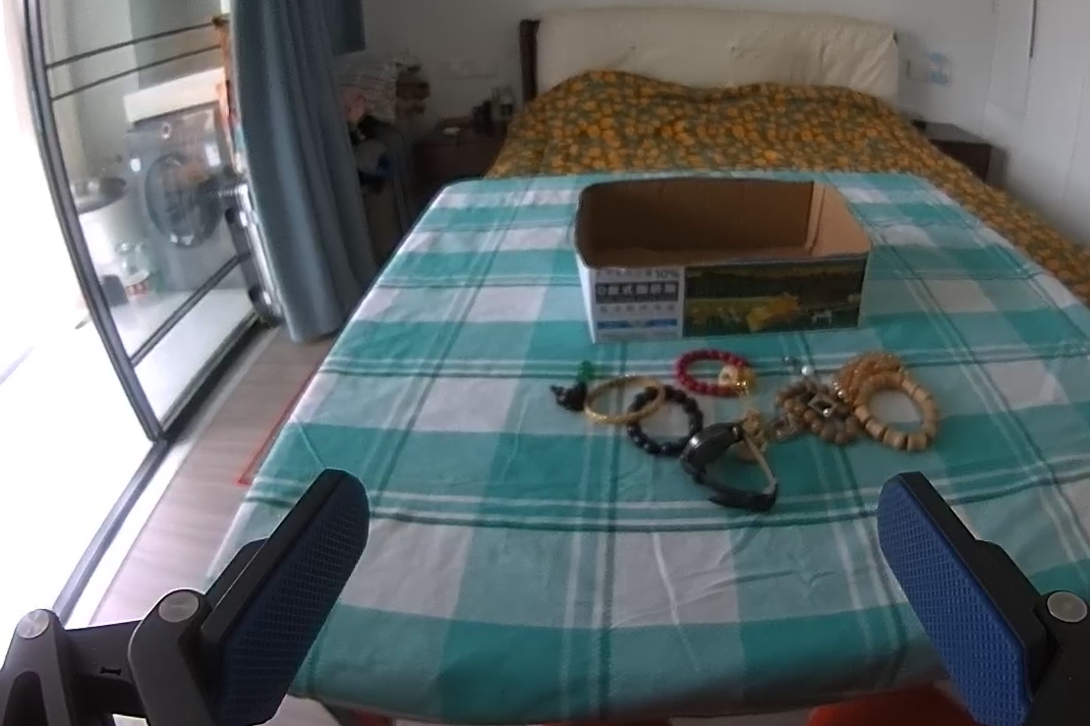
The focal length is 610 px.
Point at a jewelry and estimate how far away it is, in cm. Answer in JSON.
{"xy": [743, 381], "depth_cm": 50.4}
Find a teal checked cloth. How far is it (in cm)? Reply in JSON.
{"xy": [541, 572], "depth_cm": 34.9}
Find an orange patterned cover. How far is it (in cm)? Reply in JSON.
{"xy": [596, 120], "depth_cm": 227.8}
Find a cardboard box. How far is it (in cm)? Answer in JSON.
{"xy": [700, 275], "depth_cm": 54.7}
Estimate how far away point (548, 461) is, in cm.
44.0
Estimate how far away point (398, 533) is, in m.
0.373
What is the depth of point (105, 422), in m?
1.310
